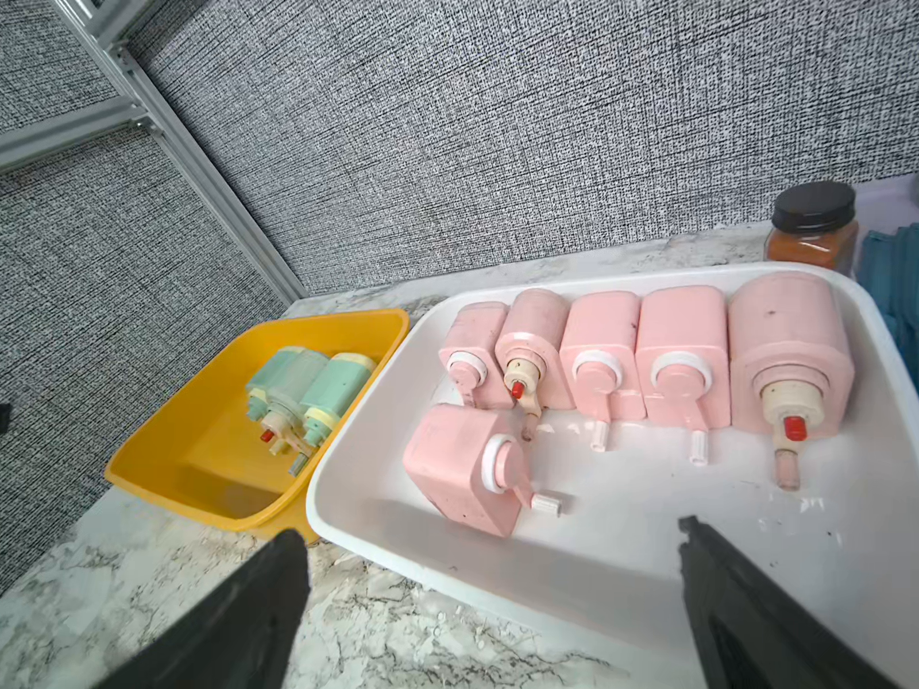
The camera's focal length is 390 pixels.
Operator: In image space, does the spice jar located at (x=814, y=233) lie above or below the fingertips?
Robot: The spice jar located at (x=814, y=233) appears above the fingertips in the picture.
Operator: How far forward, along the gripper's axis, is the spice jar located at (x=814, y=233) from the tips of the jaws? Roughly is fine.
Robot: I'd say 20 centimetres.
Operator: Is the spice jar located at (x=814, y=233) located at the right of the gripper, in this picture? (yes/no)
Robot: Yes
